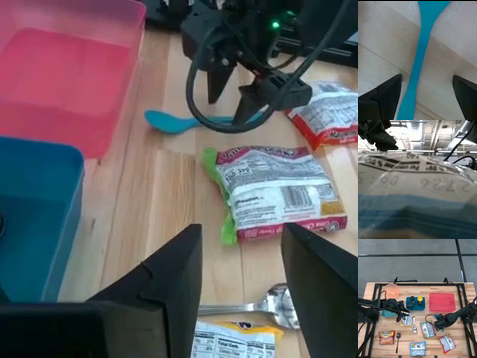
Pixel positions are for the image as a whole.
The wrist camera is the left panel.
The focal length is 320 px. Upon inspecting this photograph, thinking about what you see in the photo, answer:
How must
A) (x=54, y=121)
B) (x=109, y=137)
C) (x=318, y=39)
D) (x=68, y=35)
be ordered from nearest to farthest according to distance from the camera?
(x=318, y=39)
(x=54, y=121)
(x=109, y=137)
(x=68, y=35)

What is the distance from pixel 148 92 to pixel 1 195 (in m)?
0.221

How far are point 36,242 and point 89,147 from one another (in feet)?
0.344

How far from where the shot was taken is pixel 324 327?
7.2 centimetres

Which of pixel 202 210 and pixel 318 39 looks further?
pixel 202 210

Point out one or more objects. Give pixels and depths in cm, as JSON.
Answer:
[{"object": "green packet", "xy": [280, 191], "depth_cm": 30.2}, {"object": "pale packet", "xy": [231, 341], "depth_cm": 21.2}]

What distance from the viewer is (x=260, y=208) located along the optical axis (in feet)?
0.962

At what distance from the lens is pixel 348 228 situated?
33.9cm

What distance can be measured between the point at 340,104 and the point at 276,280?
28.1 cm

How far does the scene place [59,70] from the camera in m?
0.443

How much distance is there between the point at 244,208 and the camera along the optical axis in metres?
0.295

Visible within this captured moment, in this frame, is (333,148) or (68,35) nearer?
(333,148)

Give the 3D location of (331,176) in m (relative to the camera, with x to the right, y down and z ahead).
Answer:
(0.193, -0.003, 0.387)

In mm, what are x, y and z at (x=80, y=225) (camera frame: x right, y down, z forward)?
(-88, 42, 302)

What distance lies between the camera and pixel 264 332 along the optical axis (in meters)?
0.223

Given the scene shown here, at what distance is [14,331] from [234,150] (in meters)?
0.328

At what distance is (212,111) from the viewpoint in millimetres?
436

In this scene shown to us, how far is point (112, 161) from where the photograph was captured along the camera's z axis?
0.356 metres
